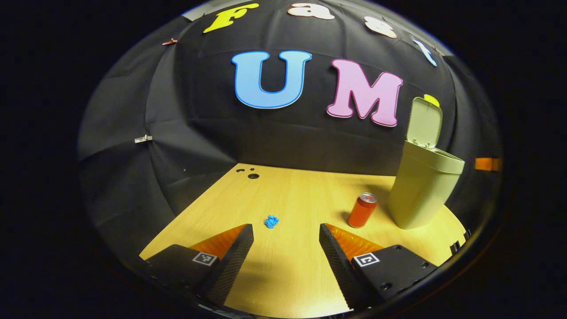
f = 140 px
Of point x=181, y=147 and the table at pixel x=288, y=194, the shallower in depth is the table at pixel x=288, y=194.
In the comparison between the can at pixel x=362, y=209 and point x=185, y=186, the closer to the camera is the can at pixel x=362, y=209.
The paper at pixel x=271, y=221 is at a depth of 349mm.
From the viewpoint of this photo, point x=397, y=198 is 343mm away.
